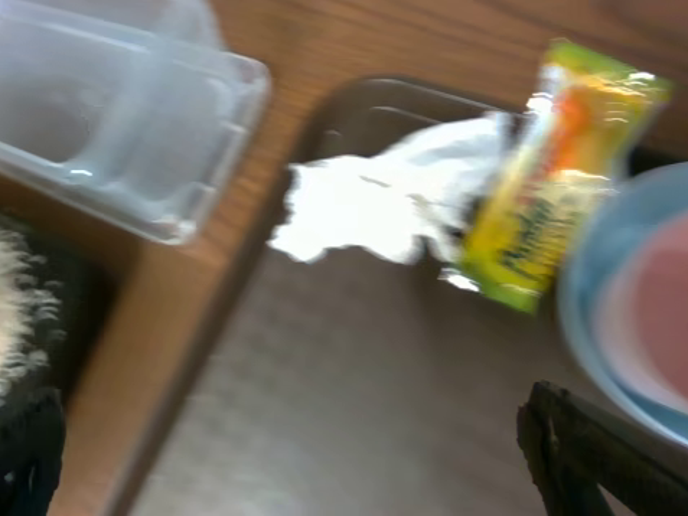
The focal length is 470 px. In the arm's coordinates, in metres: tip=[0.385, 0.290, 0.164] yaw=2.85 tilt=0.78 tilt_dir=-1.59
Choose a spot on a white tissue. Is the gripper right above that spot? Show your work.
White tissue: pixel (382, 201)
Going straight down, the gripper lands at: (368, 413)
Gap right in the image ≈ 0.016 m
Gap up in the image ≈ 0.109 m
Image right, in the arm's axes = (cos(yaw), sin(yaw)) = (cos(2.85), sin(2.85)) = (-0.958, 0.287)
Image up, in the arm's axes = (-sin(yaw), cos(yaw)) = (-0.287, -0.958)
Move = gap right × image right + gap up × image up = 0.016 × (-0.958, 0.287) + 0.109 × (-0.287, -0.958) = (-0.047, -0.100) m
New position = tip + move = (0.385, 0.290) + (-0.047, -0.100) = (0.338, 0.190) m
Length of the move = √((-0.047)² + (-0.100)²) = 0.110 m
Lined up (within 0.02 m)? 0.110 ≥ 0.02, so no
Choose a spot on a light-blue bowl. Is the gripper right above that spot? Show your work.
Light-blue bowl: pixel (681, 186)
Going straight down, the gripper lands at: (368, 413)
Gap right in the image ≈ 0.143 m
Gap up in the image ≈ 0.094 m
Image right, in the arm's axes = (cos(yaw), sin(yaw)) = (cos(2.85), sin(2.85)) = (-0.958, 0.287)
Image up, in the arm's axes = (-sin(yaw), cos(yaw)) = (-0.287, -0.958)
Move = gap right × image right + gap up × image up = 0.143 × (-0.958, 0.287) + 0.094 × (-0.287, -0.958) = (-0.164, -0.049) m
New position = tip + move = (0.385, 0.290) + (-0.164, -0.049) = (0.221, 0.241) m
Length of the move = √((-0.164)² + (-0.049)²) = 0.171 m
Lined up (within 0.02 m)? 0.171 ≥ 0.02, so no
